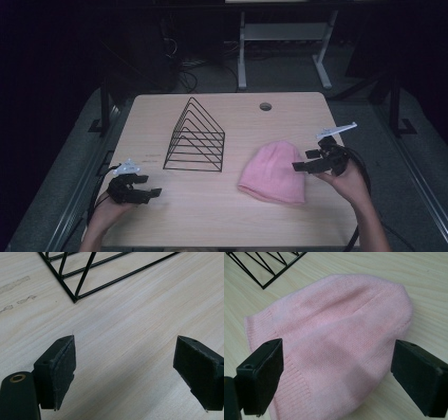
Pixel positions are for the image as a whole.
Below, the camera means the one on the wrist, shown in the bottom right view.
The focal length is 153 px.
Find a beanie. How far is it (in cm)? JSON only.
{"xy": [332, 339], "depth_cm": 17.7}
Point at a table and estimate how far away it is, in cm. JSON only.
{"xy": [440, 297], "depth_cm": 19.6}
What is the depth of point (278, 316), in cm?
21.7
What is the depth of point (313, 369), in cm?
17.4
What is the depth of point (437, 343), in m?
0.17
